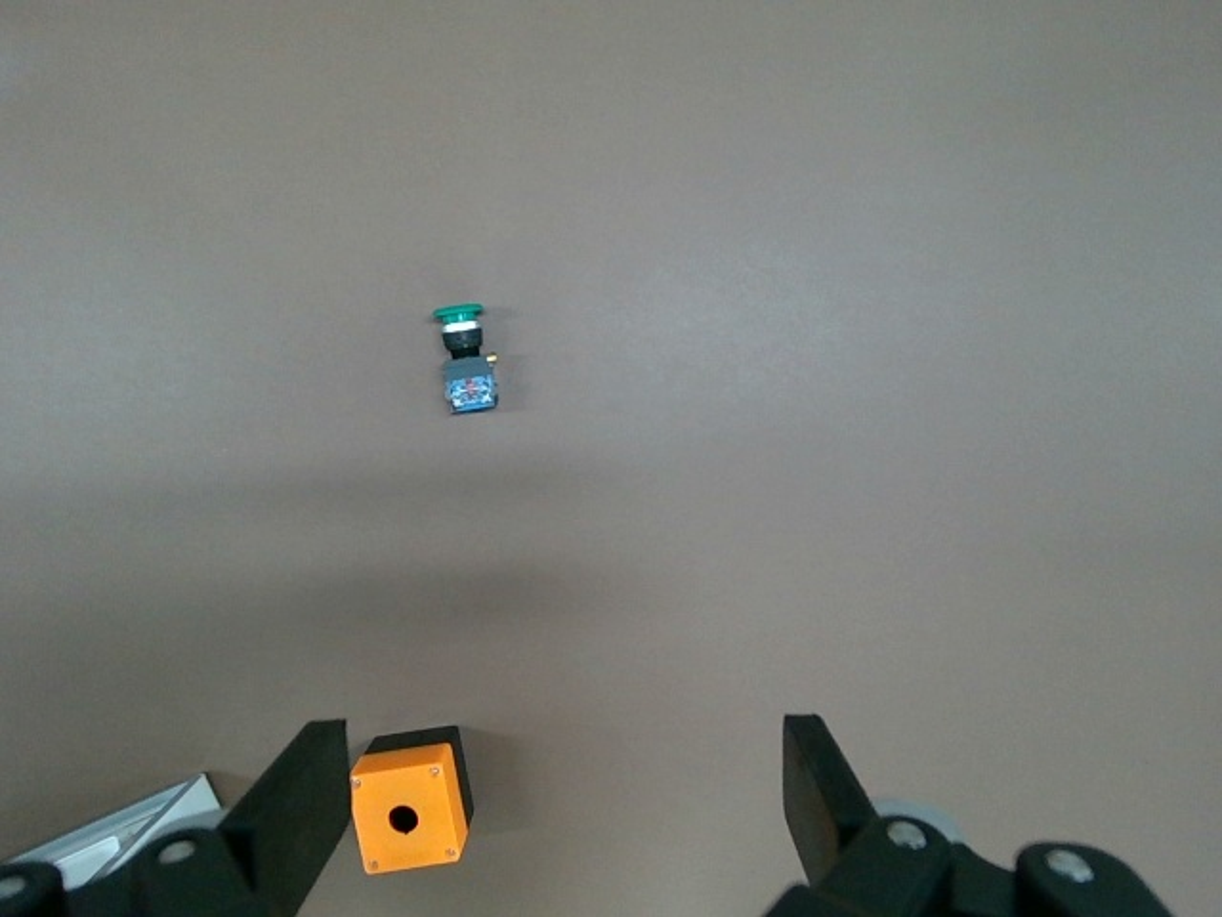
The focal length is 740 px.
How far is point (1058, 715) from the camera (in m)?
0.601
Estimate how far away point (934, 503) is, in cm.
58.2
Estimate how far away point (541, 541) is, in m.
0.583
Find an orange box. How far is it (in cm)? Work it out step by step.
Position in the image: (409, 778)
Edges: (400, 733), (420, 865)
Apparent span = sqrt((420 - 400)^2 + (865 - 733)^2) = 134 px
Actual span: about 9.8 cm
Depth = focal length * actual span / apparent span = 740 * 9.8 / 134 = 54.1 cm
